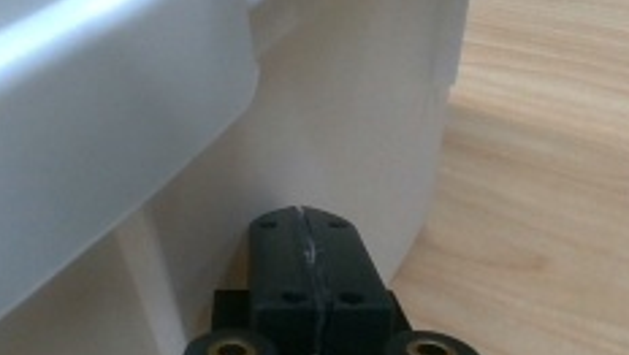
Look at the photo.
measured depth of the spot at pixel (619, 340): 175 millimeters
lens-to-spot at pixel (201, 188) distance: 86 millimeters
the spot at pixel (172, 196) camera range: 81 millimeters
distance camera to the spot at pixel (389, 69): 141 millimeters
